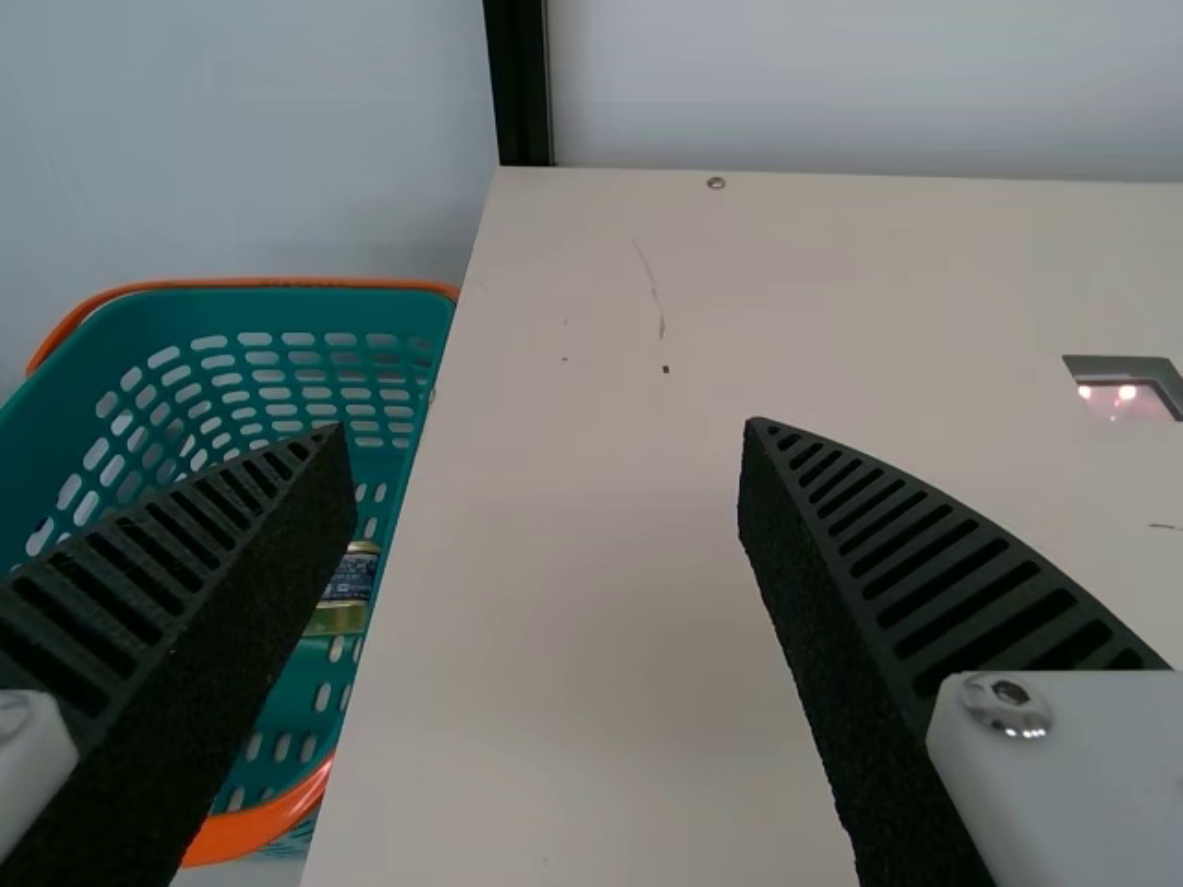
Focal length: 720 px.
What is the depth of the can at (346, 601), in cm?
53.6
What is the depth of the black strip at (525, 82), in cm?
52.4
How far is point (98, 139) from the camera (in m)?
0.611
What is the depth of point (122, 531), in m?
0.094
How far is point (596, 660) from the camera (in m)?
0.296
